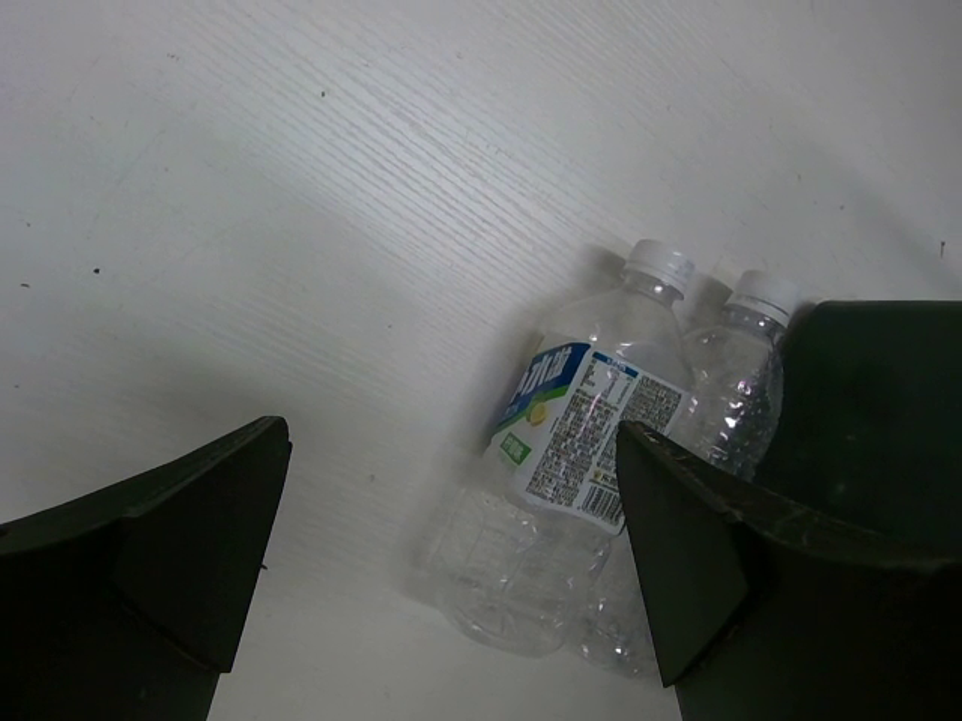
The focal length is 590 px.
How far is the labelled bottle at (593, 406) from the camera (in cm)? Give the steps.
True size ≈ 19.2 cm
Edges: (482, 640), (669, 248)
Size in pixels = sqrt((669 - 482)^2 + (640 - 248)^2) = 434 px
Distance from the camera = focal length * true size / size in pixels = 590 * 19.2 / 434 = 26.1 cm
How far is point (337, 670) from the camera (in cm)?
30.5
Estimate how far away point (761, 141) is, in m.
0.32
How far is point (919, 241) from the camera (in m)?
0.36
